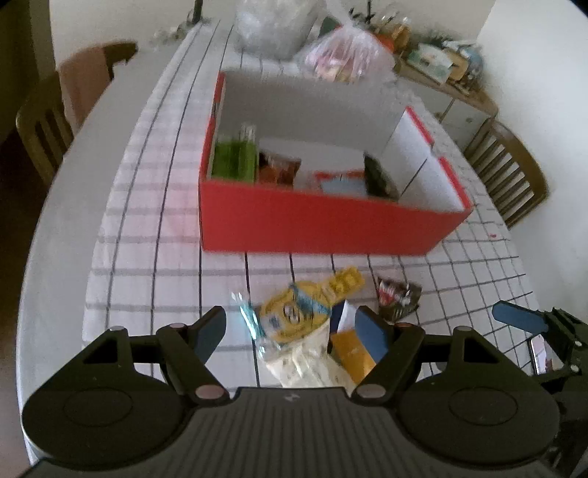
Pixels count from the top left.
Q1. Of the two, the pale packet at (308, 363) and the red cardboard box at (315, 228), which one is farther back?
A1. The red cardboard box

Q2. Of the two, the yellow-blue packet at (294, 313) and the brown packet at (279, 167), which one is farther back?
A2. The brown packet

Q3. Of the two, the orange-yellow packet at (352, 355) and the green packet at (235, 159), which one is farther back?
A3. The green packet

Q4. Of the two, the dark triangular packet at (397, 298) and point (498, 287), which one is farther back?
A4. Point (498, 287)

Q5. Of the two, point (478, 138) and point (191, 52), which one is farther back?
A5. Point (478, 138)

